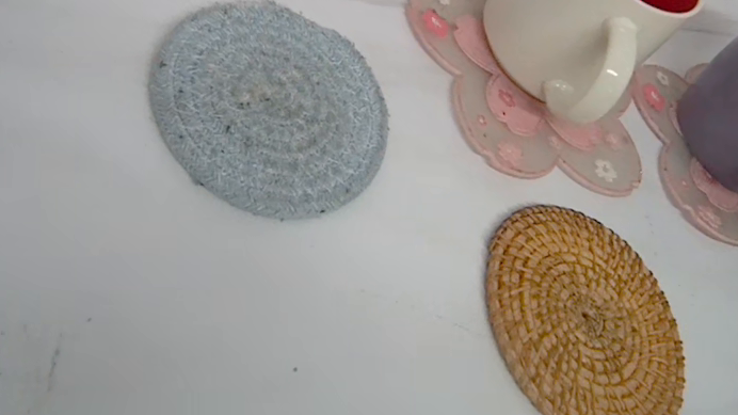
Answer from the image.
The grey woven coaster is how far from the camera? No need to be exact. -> Approximately 0.31 meters
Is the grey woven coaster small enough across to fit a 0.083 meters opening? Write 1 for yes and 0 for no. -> 0
